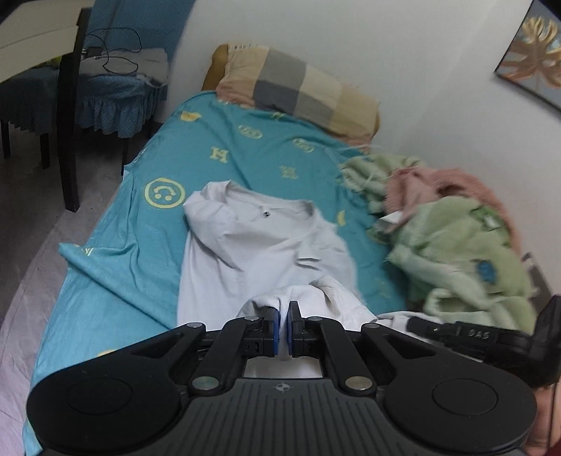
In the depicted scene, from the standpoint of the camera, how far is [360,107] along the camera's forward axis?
992mm

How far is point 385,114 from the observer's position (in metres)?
1.186

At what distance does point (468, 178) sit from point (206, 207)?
657mm

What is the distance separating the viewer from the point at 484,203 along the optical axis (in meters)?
0.494

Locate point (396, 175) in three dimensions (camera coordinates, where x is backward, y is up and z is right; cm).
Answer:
(-68.5, 20.0, 32.2)

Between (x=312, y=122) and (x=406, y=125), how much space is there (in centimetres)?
69.0

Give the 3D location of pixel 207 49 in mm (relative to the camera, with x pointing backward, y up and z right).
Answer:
(-909, 886, -343)

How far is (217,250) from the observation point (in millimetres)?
321

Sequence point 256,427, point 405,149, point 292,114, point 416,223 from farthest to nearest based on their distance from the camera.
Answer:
point 405,149 → point 292,114 → point 416,223 → point 256,427

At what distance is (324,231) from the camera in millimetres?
480

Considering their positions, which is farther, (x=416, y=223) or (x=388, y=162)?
(x=388, y=162)

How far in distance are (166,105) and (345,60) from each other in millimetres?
900

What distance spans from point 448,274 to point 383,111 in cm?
109.7

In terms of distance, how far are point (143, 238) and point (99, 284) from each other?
9.7 cm

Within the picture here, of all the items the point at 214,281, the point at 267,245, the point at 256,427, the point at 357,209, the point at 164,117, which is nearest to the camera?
the point at 256,427

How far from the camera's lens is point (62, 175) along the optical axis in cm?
60.3

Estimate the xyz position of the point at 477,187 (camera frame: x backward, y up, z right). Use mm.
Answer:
(-537, 150, 508)

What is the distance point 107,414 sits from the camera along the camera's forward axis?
1.57 inches

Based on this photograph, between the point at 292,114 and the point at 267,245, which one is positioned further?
the point at 292,114

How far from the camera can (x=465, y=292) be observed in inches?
14.83

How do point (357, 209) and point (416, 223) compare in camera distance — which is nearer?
point (416, 223)

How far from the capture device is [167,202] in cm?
40.1

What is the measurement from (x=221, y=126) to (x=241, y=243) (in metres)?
0.462
